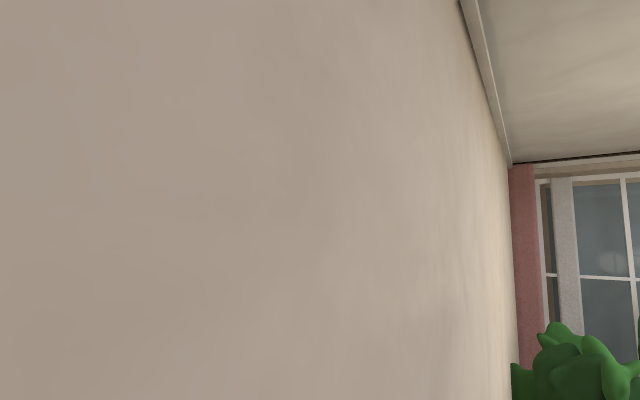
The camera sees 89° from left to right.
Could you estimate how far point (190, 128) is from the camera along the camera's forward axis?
17.4 cm

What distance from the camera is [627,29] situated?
4.339 ft

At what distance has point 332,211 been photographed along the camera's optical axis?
0.971ft

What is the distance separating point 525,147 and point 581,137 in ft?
1.37

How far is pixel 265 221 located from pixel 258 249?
0.02 m

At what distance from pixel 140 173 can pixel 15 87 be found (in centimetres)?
5.1

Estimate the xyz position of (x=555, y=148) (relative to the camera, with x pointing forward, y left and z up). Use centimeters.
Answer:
(310.1, -223.3, 48.8)

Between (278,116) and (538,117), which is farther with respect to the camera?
(538,117)

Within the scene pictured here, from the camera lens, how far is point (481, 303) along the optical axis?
1.12 metres

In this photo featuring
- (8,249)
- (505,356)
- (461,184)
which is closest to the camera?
(8,249)

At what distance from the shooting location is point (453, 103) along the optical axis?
87.4cm

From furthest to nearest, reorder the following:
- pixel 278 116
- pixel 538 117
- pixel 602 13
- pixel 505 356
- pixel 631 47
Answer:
pixel 538 117 → pixel 505 356 → pixel 631 47 → pixel 602 13 → pixel 278 116

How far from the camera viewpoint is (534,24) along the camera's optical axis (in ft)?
4.24

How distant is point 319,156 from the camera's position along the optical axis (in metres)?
0.28

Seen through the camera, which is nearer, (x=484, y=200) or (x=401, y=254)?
(x=401, y=254)

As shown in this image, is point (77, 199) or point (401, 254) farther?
point (401, 254)

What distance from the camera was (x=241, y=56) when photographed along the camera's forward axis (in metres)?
0.21

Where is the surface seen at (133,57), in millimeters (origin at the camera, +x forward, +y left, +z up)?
(150, 86, 65)

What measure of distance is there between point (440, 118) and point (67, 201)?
720 millimetres

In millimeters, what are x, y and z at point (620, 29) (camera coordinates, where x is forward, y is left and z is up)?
(1323, -1215, 690)

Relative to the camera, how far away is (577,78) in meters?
1.73

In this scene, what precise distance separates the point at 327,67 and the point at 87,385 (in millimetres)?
280

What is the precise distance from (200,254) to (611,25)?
5.935 ft
